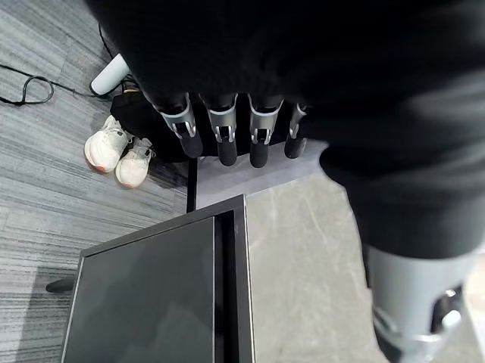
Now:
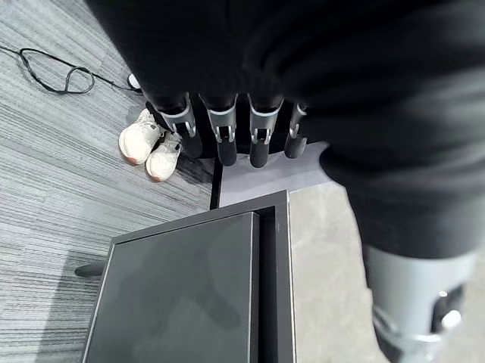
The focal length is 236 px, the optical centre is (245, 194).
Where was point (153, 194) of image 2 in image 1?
[125, 202]
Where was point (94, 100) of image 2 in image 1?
[55, 109]
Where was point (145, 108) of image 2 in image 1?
[110, 115]
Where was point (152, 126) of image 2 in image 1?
[119, 133]
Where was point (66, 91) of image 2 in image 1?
[24, 101]
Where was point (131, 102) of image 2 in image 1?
[95, 109]
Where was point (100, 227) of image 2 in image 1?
[70, 240]
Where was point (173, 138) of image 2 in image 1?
[143, 144]
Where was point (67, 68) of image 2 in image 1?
[23, 78]
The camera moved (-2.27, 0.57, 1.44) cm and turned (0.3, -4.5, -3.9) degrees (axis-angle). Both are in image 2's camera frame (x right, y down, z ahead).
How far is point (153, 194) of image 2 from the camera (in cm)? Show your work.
Match in image 1: (125, 202)
Lens distortion: small
Without the rotation = (125, 202) rotated by (-0.3, 4.5, 3.9) degrees = (147, 196)
Shift in x = 147 − 153 = -6 px, too small to triangulate
Estimated depth ≈ 77.1 cm
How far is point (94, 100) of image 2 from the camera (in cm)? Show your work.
Match in image 1: (55, 109)
Lens distortion: small
Without the rotation = (55, 109) rotated by (-0.3, 4.5, 3.9) degrees = (90, 104)
Shift in x = 90 − 94 = -4 px, too small to triangulate
Estimated depth ≈ 67.7 cm
